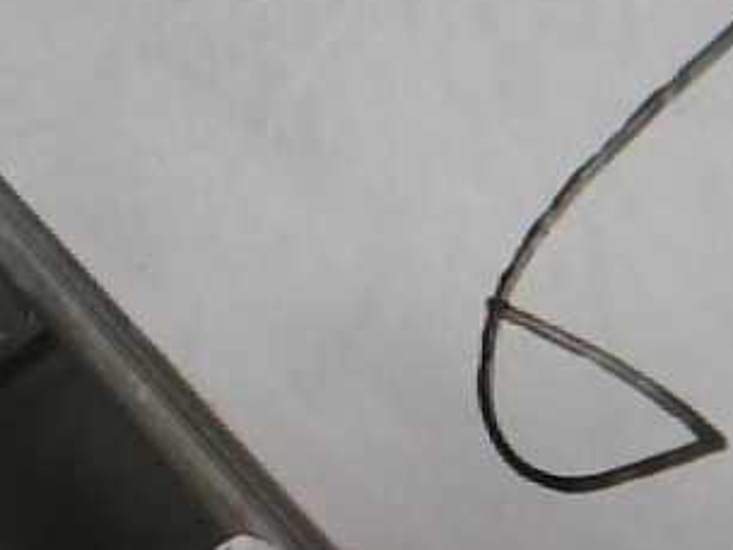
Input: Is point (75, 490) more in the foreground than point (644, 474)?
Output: Nope.
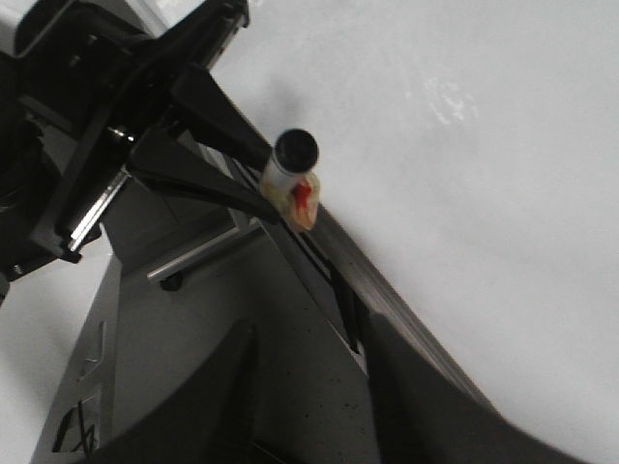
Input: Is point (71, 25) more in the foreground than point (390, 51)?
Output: Yep.
